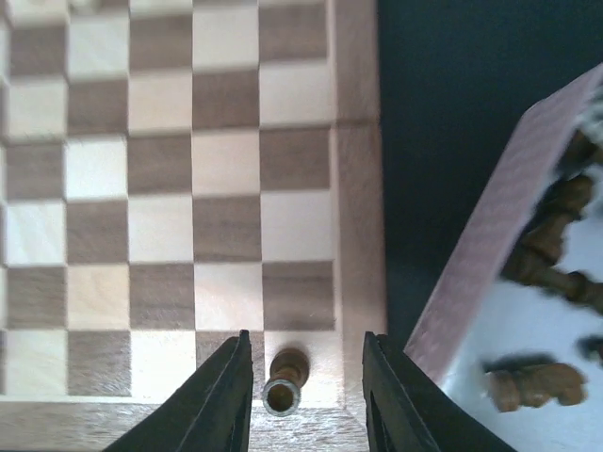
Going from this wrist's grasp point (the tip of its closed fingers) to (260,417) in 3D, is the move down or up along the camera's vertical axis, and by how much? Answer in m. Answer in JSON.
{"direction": "down", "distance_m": 0.049}

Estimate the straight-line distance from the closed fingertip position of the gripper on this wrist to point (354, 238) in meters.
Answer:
0.070

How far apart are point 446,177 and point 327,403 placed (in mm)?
117

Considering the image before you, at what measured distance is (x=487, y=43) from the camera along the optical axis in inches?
7.05

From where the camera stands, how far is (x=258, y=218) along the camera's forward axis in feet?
0.526

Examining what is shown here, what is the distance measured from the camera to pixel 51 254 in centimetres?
16.9

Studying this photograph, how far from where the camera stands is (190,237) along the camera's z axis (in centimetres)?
16.3

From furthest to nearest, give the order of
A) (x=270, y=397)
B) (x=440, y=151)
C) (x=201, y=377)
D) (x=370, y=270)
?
(x=440, y=151) > (x=370, y=270) > (x=270, y=397) > (x=201, y=377)

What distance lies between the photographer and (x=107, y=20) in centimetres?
17.1

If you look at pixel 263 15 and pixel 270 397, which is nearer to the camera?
pixel 270 397

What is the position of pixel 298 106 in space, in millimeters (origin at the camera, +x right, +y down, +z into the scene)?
(0, -52, 160)

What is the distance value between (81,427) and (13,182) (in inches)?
4.62

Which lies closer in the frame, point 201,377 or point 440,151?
point 201,377

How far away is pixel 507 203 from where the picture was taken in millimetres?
143

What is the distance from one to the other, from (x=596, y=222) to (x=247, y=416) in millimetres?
177

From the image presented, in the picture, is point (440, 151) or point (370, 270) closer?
point (370, 270)

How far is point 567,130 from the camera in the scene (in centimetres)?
12.7

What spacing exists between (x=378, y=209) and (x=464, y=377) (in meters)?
0.090

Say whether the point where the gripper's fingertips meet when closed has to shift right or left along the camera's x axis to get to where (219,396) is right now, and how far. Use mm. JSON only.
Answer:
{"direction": "left", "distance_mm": 16}

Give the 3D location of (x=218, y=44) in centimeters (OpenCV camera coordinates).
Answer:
(-3.6, -8.2, 16.5)

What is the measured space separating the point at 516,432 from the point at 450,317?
0.077 m

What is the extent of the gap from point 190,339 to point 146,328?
0.069 feet

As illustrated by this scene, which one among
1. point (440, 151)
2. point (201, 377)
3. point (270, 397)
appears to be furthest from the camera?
point (440, 151)

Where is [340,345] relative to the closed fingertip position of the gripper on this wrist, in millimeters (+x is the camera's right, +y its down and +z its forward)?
(15, 16, 60)

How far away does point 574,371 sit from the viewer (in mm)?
157

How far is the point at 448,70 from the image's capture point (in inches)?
7.09

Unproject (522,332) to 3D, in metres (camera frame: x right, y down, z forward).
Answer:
(0.104, 0.049, 0.170)
